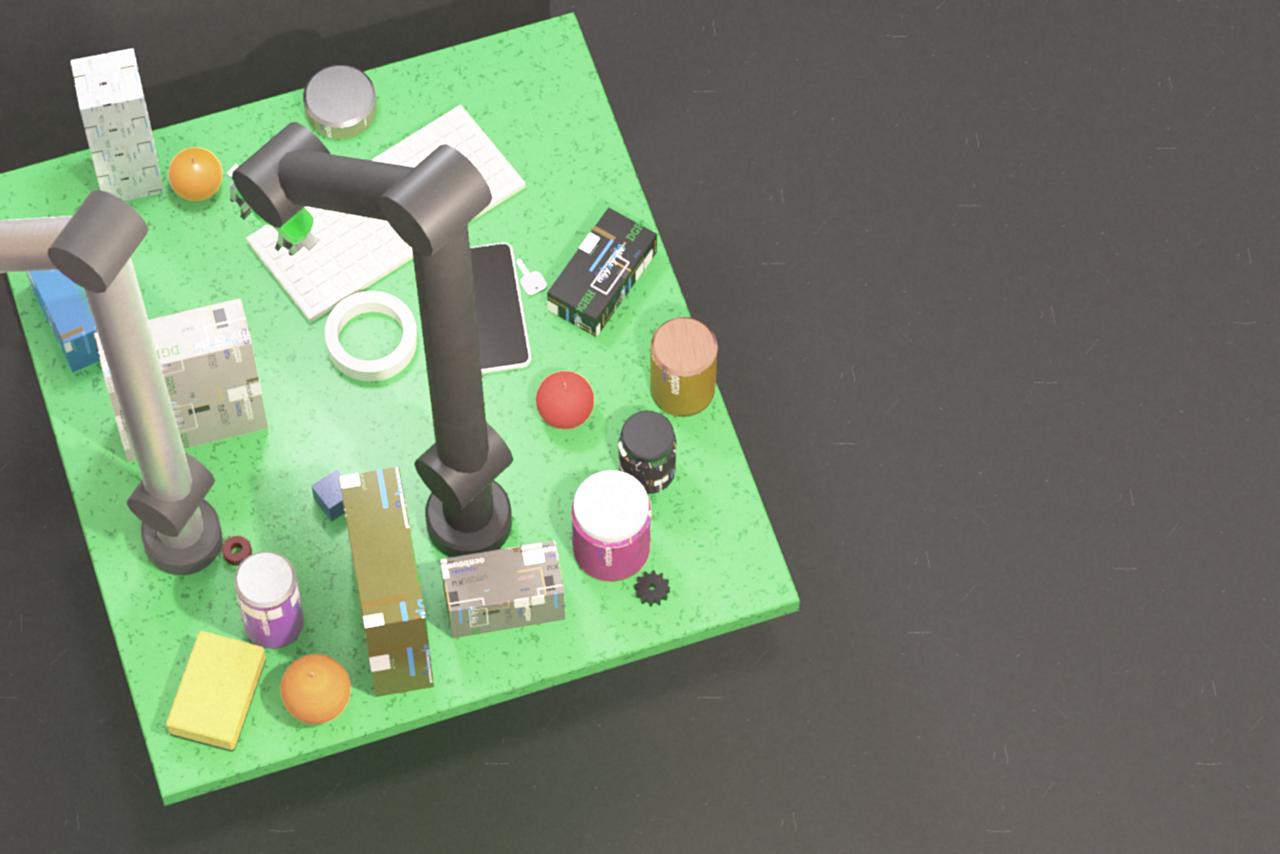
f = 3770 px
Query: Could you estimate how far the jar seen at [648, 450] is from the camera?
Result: about 13.5 ft
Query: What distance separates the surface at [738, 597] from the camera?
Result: about 13.6 ft
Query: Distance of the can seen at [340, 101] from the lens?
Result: about 14.4 ft
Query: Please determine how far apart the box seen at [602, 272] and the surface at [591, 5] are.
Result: about 3.6 ft
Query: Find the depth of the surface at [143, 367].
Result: about 12.3 ft
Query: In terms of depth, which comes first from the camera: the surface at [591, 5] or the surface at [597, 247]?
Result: the surface at [597, 247]
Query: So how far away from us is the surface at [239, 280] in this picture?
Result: about 14.1 ft
